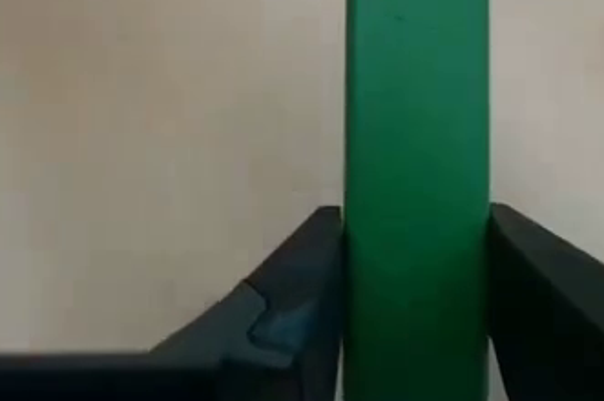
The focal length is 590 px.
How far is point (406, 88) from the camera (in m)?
0.10
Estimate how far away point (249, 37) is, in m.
0.18
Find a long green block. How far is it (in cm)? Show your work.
Location: (416, 102)
Edges: (345, 184), (488, 184)
Apparent span = 488 − 345 = 143 px
Physical span ≈ 2.3 cm
Distance = focal length × physical span ÷ apparent span = 590 × 2.3 ÷ 143 = 9.5 cm
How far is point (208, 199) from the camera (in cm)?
16.6
